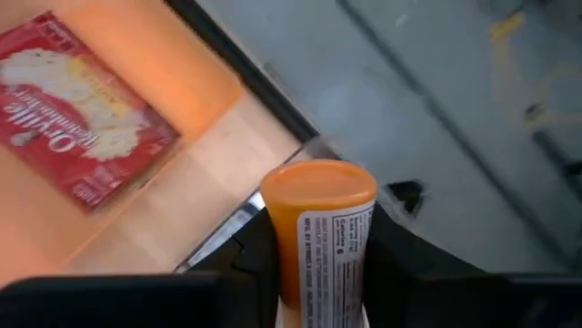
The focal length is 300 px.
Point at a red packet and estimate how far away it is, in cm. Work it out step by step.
Location: (77, 128)
Edge pixels: (22, 158), (107, 68)
Span in the image = √((107 − 22)² + (158 − 68)²) = 124 px
Physical span ≈ 10.1 cm
Distance = focal length × physical span / span in the image = 300 × 10.1 / 124 = 24.4 cm
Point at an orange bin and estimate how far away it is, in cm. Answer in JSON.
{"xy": [195, 67], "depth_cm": 31.4}
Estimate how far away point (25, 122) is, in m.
0.235
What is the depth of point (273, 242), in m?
0.074
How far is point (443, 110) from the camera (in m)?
1.767
